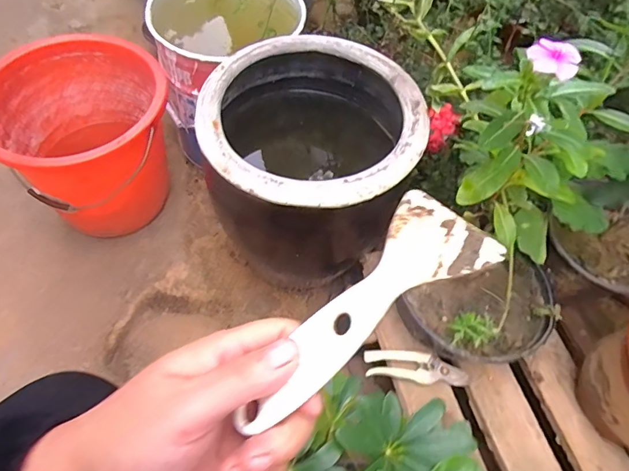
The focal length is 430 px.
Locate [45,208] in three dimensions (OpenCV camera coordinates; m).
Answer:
(-0.585, -0.059, 0.895)

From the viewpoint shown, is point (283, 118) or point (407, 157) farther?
point (283, 118)

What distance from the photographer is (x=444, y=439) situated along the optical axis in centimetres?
40.3

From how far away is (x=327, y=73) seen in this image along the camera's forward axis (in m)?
0.77

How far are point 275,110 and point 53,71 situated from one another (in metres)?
0.44

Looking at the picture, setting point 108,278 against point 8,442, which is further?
point 108,278

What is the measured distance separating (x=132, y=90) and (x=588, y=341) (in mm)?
978

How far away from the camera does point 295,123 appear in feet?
2.75

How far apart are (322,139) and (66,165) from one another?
466 millimetres

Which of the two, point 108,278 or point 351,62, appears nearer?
point 351,62

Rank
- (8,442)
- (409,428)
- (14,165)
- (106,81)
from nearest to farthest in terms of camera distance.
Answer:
(8,442)
(409,428)
(14,165)
(106,81)

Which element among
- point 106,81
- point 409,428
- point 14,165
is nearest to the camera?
point 409,428

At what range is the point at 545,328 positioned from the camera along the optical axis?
670 mm

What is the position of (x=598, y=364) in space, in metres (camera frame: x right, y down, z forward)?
(0.400, 0.183, 0.650)

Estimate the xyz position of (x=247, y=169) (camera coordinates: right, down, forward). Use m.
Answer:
(-0.087, -0.085, 0.550)

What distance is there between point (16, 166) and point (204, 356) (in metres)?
0.64

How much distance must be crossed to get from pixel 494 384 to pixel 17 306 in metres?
0.85

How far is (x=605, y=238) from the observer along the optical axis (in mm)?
707

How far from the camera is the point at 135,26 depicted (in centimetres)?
138.2

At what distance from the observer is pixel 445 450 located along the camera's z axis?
397 millimetres

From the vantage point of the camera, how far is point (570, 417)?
26.92 inches

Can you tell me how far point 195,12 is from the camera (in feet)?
3.33

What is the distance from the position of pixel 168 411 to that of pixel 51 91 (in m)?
0.86
